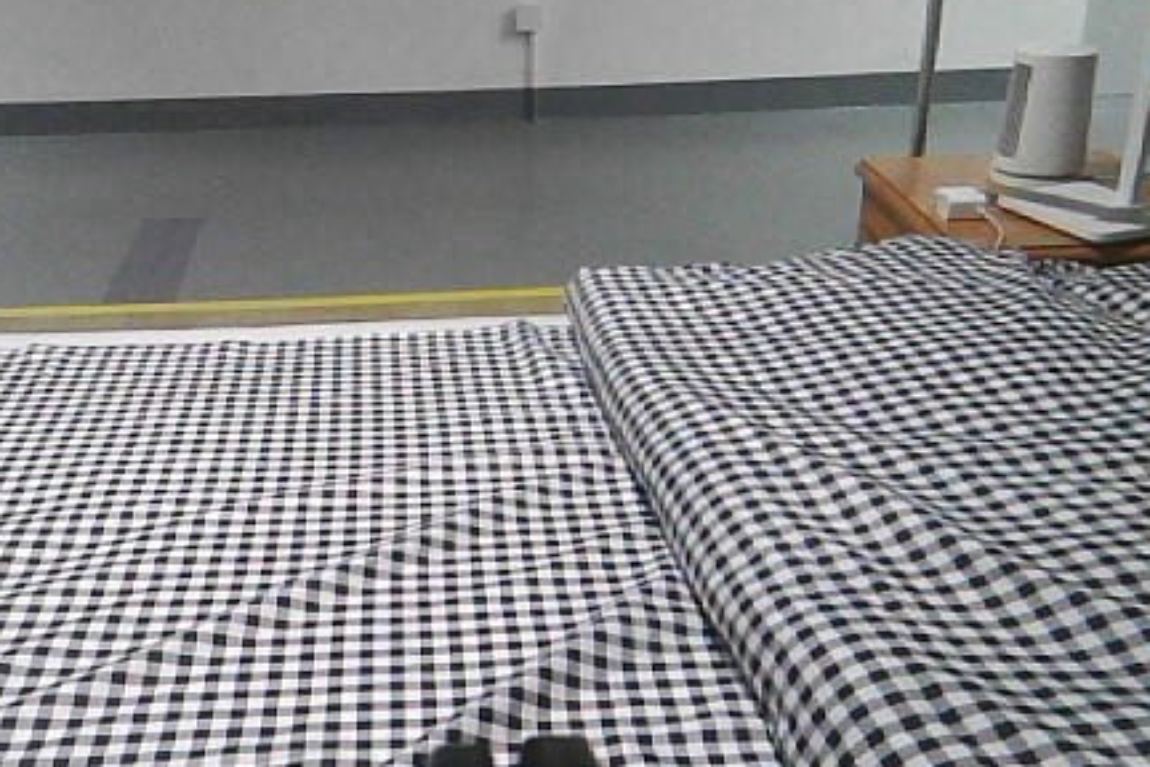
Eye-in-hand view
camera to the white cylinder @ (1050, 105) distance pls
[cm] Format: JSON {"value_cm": 190.1}
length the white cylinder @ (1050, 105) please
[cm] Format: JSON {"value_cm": 18.3}
